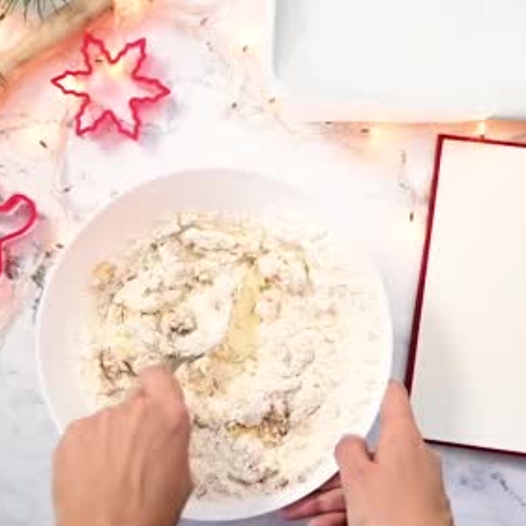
Calculate the distance from the white ceramic bowl @ (115,240) to the red notebook cover @ (423,285). Answer in a sentence.
The white ceramic bowl @ (115,240) and the red notebook cover @ (423,285) are 21.2 centimeters apart.
How far off is point (277,58) from point (418,94)? Answer in a sentence.
Measured point to point, point (418,94) and point (277,58) are 9.9 centimeters apart.
For this image, determine the depth of the red notebook cover @ (423,285). Answer in a sentence.
The red notebook cover @ (423,285) is at a depth of 107.7 centimeters.
Estimate how far point (255,120) lies from point (85,377) in the physical scene. Answer in a sentence.
The estimated distance from point (255,120) to point (85,377) is 21.6 centimeters.
Please report the distance between the lens and the white ceramic bowl. Answer in a sentence.
As far as I can tell, the white ceramic bowl is 102.9 centimeters from the camera.
what depth is point (255,120) at
Answer in a sentence.
The depth at point (255,120) is 109.8 centimeters.
